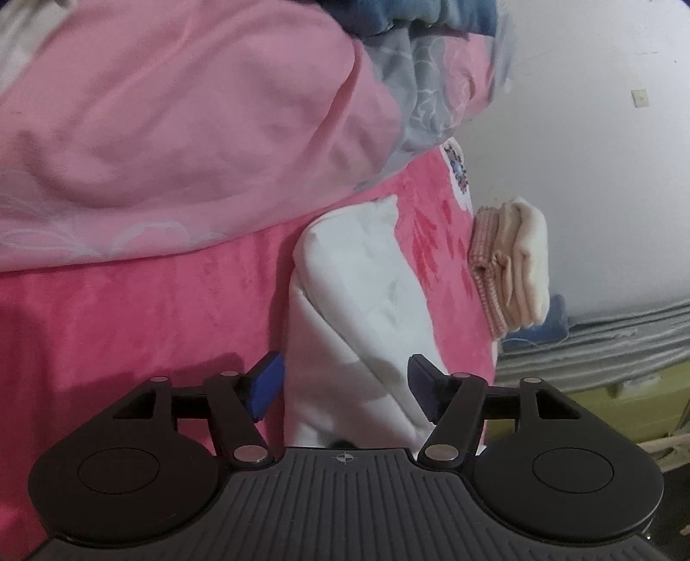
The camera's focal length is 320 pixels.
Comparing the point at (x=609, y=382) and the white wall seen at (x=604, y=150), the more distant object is the point at (x=609, y=382).
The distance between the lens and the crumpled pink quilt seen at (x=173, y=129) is 10 centimeters.
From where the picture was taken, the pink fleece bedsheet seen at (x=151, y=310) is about 13 centimeters away.
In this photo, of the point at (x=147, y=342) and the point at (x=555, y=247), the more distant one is the point at (x=555, y=247).
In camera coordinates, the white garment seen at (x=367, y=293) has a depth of 26 centimeters.
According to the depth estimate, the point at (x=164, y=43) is 8 centimeters from the camera.
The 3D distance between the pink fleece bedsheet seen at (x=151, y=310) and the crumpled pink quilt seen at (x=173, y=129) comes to 8 centimeters.
